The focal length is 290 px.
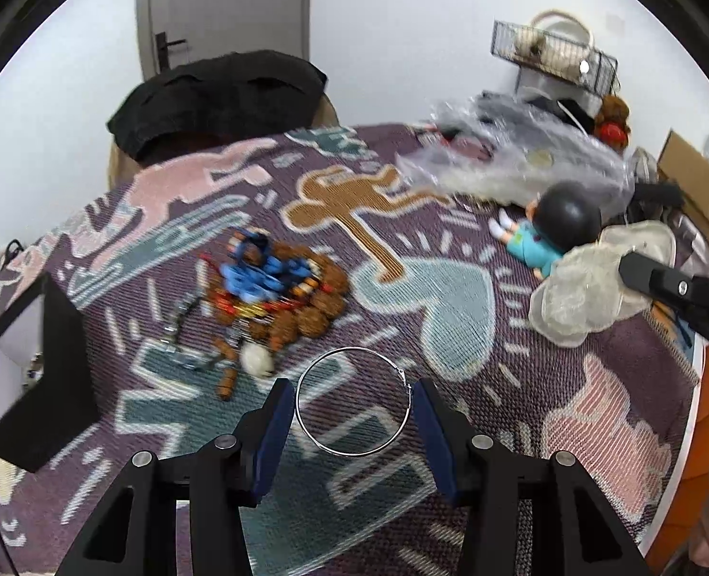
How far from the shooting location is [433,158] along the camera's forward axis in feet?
1.023

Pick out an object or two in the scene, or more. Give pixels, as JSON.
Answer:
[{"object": "thin wire hoop", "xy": [353, 401]}]

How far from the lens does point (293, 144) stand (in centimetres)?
37.0

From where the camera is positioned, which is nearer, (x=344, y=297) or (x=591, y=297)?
(x=591, y=297)

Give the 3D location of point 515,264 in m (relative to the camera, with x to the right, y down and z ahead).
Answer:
(0.145, -0.024, 0.238)

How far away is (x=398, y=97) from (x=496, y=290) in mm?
1041

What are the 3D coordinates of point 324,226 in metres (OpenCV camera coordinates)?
(-0.026, -0.055, 0.257)

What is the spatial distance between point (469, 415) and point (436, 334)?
0.057m

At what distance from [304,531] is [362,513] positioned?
30 millimetres

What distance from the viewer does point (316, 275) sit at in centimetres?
18.7

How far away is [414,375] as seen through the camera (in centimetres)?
16.5

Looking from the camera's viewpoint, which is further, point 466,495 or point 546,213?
point 546,213

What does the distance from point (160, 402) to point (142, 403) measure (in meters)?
0.015

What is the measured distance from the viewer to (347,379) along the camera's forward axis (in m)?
0.162

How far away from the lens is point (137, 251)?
23.5 cm

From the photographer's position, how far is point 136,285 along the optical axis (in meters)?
0.205

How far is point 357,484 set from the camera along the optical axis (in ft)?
0.400

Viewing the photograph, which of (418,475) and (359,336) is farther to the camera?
(359,336)
